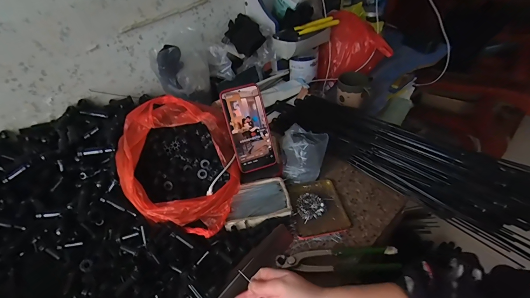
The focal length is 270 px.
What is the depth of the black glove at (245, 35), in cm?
79.4
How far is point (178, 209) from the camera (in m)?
0.46
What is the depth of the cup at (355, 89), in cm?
79.9
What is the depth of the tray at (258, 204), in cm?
52.6
